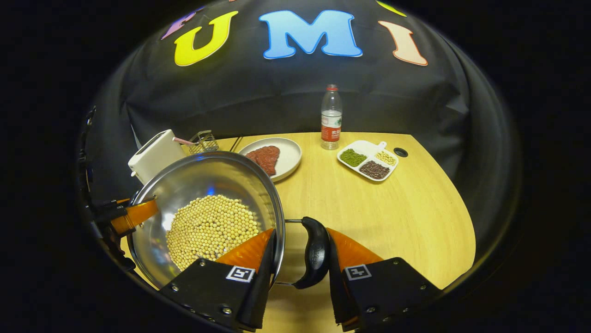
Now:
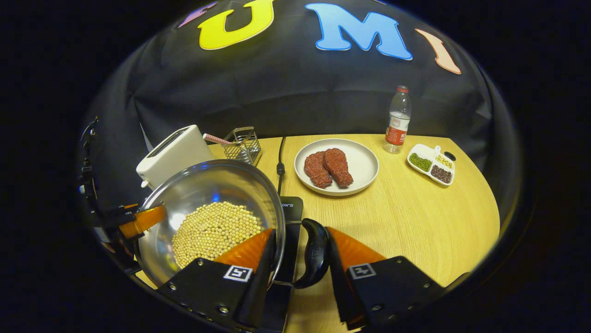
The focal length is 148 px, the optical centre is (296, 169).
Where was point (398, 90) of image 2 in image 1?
[328, 90]
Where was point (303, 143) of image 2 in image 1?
[249, 142]
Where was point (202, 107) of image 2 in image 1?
[176, 114]
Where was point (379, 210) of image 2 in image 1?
[289, 198]
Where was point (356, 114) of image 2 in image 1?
[300, 114]
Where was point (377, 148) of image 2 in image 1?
[314, 145]
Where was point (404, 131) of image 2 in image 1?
[335, 128]
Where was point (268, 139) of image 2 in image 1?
[225, 139]
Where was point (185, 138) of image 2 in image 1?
[163, 140]
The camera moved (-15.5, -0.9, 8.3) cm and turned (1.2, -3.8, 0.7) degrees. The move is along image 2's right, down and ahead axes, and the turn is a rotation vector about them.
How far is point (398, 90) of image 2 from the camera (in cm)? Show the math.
Match in image 1: (328, 90)
Lens distortion: too large to triangulate
Estimated depth ≈ 26.9 cm
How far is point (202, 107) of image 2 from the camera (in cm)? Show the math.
Match in image 1: (176, 114)
Lens distortion: too large to triangulate
Estimated depth ≈ 43.2 cm
